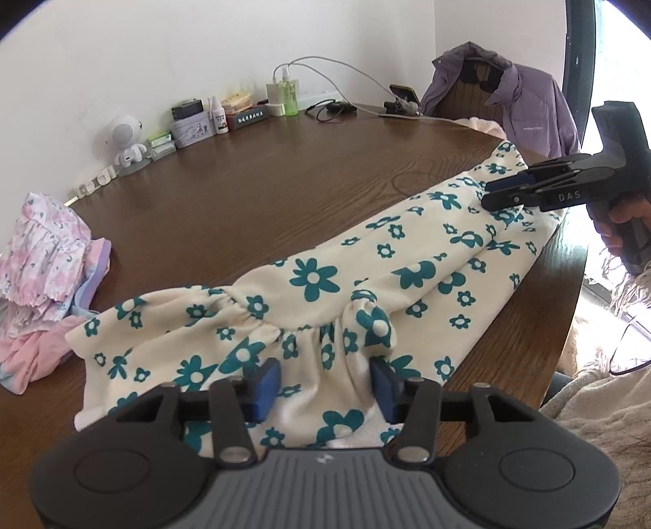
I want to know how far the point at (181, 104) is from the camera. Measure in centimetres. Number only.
53.4

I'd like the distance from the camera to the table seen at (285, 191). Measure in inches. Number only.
13.3

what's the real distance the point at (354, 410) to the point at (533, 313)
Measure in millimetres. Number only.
157

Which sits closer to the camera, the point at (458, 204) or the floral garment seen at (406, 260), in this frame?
floral garment seen at (406, 260)

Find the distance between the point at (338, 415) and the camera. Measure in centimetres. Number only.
13.2

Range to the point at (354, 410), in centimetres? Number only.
13.3

